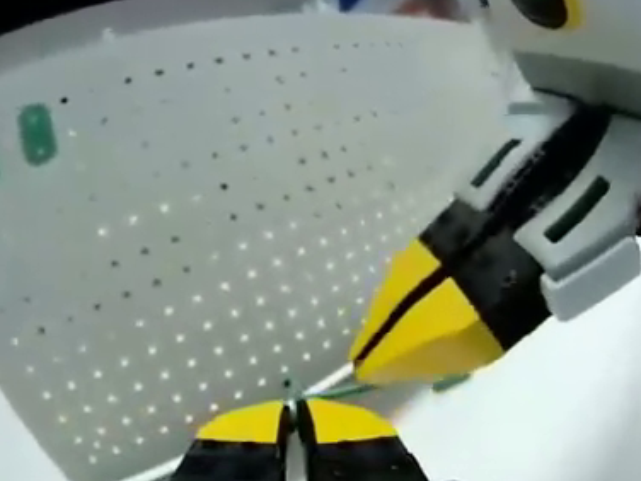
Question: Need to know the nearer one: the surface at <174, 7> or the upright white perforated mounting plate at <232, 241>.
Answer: The upright white perforated mounting plate at <232, 241> is closer to the camera.

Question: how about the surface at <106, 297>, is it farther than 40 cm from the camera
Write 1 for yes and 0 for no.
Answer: 0

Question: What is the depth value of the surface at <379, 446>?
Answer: 8 cm or so.

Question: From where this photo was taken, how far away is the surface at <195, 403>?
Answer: 29 cm or so.

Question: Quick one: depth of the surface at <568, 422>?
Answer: Roughly 22 cm.

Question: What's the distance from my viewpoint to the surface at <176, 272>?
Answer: Its depth is about 27 cm.

